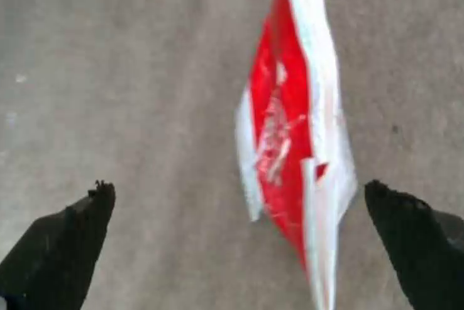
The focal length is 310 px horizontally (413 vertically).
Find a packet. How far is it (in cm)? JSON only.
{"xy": [290, 152], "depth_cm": 19.7}
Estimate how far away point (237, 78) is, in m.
0.26
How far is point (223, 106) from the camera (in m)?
0.26
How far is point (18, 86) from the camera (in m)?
0.31
